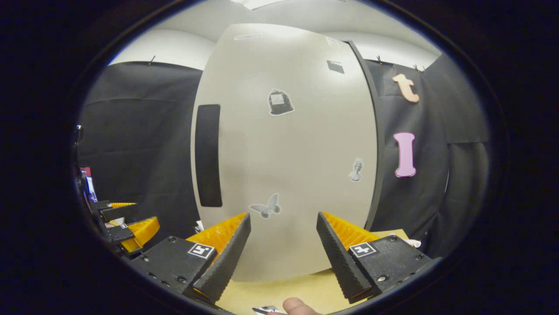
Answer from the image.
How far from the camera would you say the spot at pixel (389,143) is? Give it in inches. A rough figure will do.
26 in.
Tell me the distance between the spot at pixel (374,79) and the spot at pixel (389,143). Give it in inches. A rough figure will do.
20 in.
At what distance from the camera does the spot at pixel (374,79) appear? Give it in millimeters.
645 mm.
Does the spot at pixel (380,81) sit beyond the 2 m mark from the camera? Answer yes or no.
No.
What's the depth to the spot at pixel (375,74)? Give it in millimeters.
631 mm.
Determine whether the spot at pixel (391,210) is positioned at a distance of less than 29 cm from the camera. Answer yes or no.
No.
